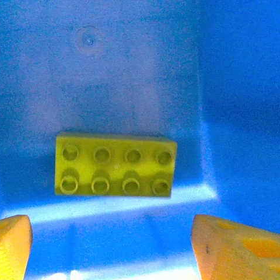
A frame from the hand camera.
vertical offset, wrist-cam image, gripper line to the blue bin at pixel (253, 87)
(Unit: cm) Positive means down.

-4.9

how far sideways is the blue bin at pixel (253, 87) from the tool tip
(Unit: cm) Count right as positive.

+6.4

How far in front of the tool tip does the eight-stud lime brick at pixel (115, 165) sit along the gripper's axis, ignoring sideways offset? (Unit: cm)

3.5

